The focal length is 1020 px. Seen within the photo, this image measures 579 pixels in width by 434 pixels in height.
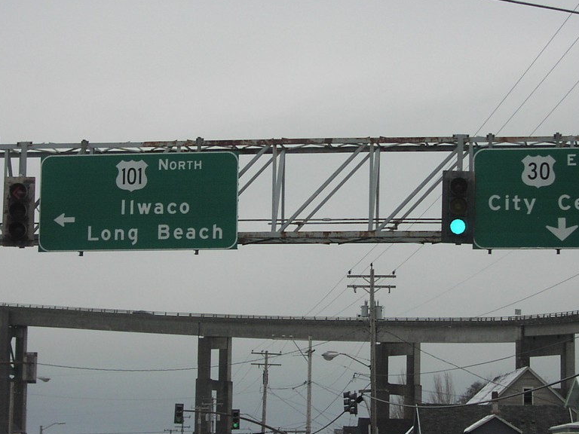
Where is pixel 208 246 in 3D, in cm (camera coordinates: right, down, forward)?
(-162, 60, 2036)

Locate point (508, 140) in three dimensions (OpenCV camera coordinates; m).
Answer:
(4.42, -1.55, 20.55)

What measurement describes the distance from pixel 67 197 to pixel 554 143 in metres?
10.1

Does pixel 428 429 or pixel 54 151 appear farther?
pixel 428 429

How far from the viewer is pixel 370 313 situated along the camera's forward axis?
48314mm

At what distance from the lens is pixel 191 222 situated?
2053cm

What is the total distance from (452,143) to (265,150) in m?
3.87

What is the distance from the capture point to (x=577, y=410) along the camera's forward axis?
61.4 m

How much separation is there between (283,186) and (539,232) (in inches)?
204

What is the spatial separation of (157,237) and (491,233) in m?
6.63

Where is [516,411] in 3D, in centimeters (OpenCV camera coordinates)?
(1609, 1379, 7210)

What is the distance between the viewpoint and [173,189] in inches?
819

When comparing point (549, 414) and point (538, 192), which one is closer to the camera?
point (538, 192)

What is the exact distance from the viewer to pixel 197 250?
67.1 ft

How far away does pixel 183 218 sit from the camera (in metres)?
20.5

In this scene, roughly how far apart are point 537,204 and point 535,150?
1.15 metres

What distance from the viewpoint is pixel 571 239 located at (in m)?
19.7

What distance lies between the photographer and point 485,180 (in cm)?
2014

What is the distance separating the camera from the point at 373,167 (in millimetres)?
20922

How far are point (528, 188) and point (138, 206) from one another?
783 cm

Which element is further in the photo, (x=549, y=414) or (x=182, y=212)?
(x=549, y=414)
